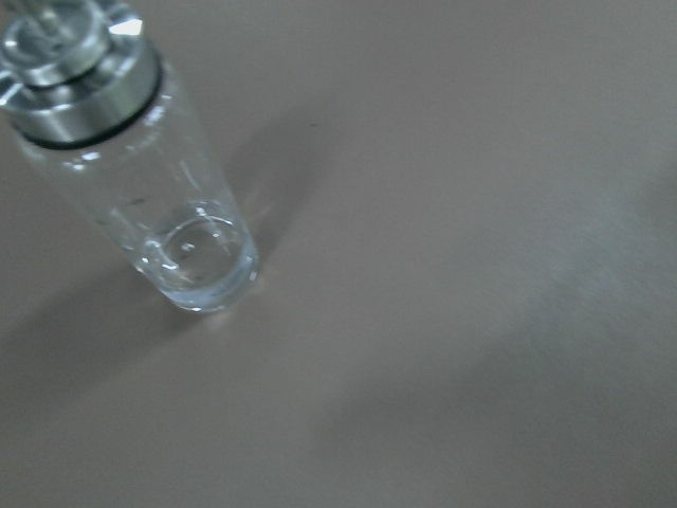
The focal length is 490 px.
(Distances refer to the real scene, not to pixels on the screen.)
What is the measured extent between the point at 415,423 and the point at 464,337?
5.5 cm

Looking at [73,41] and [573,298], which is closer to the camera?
[73,41]

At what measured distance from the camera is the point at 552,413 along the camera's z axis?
257 millimetres

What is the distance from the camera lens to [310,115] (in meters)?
0.343

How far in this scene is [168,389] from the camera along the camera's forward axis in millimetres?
276

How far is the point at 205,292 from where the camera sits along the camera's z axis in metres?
0.275

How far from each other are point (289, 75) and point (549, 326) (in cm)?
24.6

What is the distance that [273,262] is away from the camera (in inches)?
11.88

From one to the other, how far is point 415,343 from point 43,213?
0.260m

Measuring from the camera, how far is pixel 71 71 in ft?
0.518

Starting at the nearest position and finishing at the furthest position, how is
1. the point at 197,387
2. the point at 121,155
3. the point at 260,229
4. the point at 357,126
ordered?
the point at 121,155 < the point at 197,387 < the point at 260,229 < the point at 357,126

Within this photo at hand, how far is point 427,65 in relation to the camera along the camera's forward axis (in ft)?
1.157

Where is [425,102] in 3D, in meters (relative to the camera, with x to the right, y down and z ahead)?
(0.060, -0.104, 0.340)

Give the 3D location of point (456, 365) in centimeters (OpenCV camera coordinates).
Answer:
(6.4, 6.2, 27.0)

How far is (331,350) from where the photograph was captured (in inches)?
10.96

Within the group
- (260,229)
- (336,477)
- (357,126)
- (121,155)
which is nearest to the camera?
(121,155)

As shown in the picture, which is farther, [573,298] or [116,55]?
[573,298]

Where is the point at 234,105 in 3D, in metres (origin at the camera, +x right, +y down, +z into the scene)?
(-0.076, -0.106, 0.352)

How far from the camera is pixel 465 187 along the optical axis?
12.27 inches

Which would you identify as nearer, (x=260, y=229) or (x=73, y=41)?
(x=73, y=41)

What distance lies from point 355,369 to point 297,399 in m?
0.036

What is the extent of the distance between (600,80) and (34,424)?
417 mm

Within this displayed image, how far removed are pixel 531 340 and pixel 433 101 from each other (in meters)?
0.173
